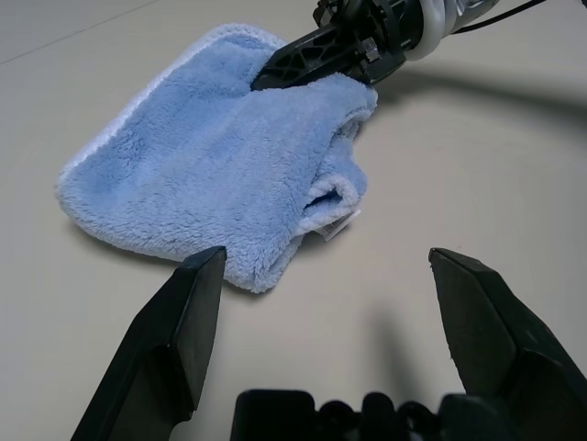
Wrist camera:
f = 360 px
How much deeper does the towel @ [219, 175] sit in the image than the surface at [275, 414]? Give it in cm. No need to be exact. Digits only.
13

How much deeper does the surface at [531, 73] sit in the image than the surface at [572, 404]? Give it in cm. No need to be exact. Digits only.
29

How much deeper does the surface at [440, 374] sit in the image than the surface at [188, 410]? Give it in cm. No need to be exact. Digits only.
6

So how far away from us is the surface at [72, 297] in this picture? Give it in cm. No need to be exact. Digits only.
17

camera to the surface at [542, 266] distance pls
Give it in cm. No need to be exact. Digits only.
19

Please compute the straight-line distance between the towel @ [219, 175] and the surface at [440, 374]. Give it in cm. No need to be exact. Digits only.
14

